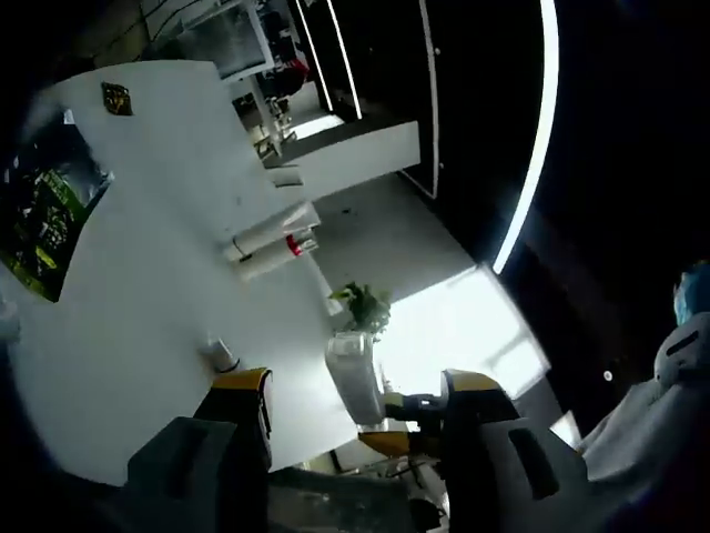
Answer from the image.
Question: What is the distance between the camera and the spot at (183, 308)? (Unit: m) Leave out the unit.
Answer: 0.218

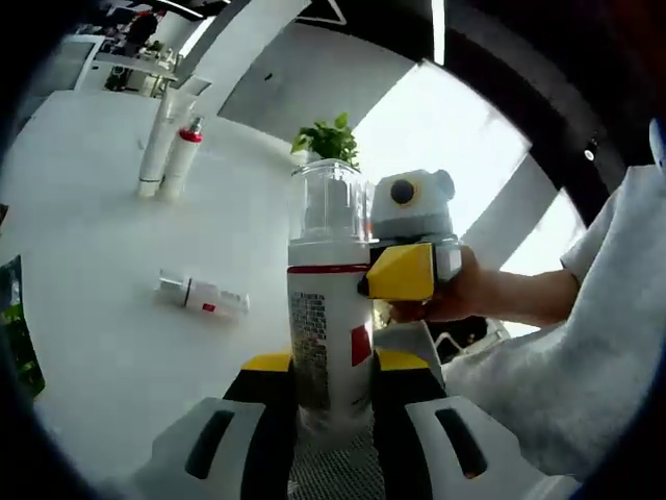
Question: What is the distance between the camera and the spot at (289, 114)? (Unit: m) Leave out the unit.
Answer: 2.451

